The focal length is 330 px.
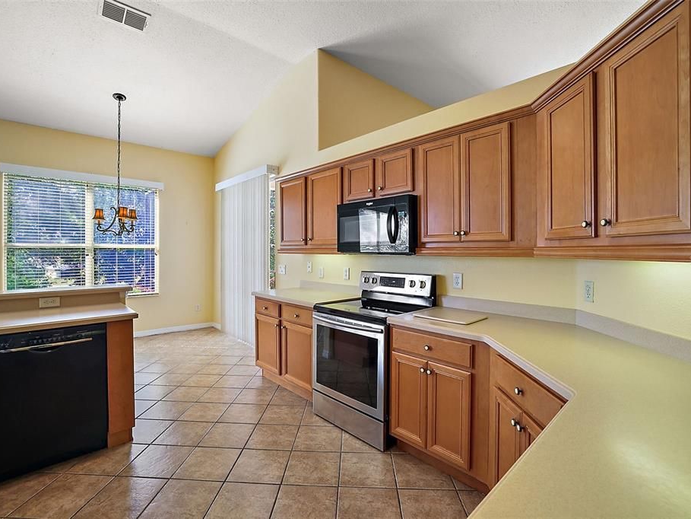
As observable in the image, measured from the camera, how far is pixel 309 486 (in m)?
1.97

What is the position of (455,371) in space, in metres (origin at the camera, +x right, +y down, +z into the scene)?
(0.62, 0.63, 1.89)

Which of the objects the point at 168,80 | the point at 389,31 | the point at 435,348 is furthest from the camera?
the point at 168,80

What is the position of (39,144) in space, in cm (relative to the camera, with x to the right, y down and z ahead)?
(-412, -155, 449)

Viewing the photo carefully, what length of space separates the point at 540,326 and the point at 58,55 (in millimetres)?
5020

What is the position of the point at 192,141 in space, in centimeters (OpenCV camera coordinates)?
(-250, -192, 546)

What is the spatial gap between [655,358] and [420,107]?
4.09 meters

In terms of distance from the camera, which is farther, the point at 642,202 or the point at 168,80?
the point at 168,80

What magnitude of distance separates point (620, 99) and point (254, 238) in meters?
4.25

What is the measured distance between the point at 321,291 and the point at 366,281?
2.55ft

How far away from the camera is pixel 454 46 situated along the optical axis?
3142 millimetres

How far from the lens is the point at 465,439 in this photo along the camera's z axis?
1.86 meters

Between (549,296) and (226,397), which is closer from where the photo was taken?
(549,296)

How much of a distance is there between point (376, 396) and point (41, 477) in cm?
213

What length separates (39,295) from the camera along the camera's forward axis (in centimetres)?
247

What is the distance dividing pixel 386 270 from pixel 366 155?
1022mm

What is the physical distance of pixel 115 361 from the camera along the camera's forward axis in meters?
2.32

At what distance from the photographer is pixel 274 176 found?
4.33 meters

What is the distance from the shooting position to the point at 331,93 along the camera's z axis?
12.2ft

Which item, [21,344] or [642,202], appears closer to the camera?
[642,202]

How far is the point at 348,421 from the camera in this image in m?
2.52

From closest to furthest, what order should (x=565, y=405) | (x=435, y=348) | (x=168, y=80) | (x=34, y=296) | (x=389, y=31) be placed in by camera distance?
(x=565, y=405), (x=435, y=348), (x=34, y=296), (x=389, y=31), (x=168, y=80)

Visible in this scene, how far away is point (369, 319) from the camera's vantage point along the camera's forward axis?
2.32 metres
